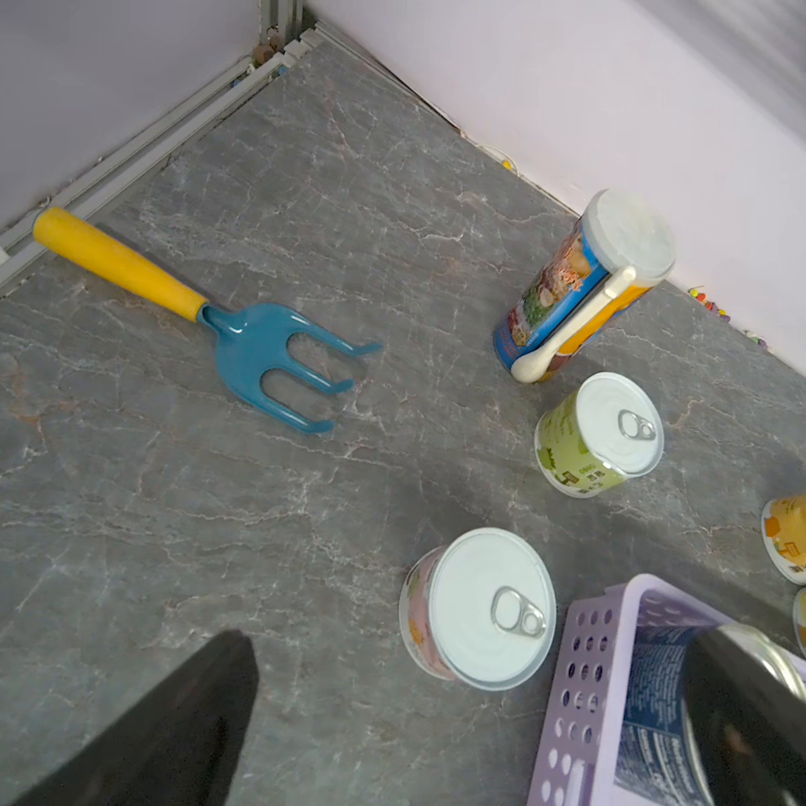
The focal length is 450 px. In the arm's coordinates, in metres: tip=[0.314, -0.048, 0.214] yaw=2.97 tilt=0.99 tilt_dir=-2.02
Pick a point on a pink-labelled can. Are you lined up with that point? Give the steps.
Pink-labelled can: at (476, 602)
Where the gripper would land if it went straight down: (326, 647)
Error right in the picture ≈ 0.069 m
Error up in the picture ≈ 0.020 m
Picture right, in the arm's axes = (cos(yaw), sin(yaw)) = (cos(2.97), sin(2.97)) = (-0.985, 0.171)
Picture up, in the arm's axes = (-sin(yaw), cos(yaw)) = (-0.171, -0.985)
Move = error right × picture right + error up × picture up = 0.069 × (-0.985, 0.171) + 0.020 × (-0.171, -0.985) = (-0.071, -0.008) m
New position = tip + move = (0.314, -0.048) + (-0.071, -0.008) = (0.243, -0.056) m
Length of the move = √((-0.071)² + (-0.008)²) = 0.071 m
Lined up (within 0.02 m)? 0.071 ≥ 0.02, so no
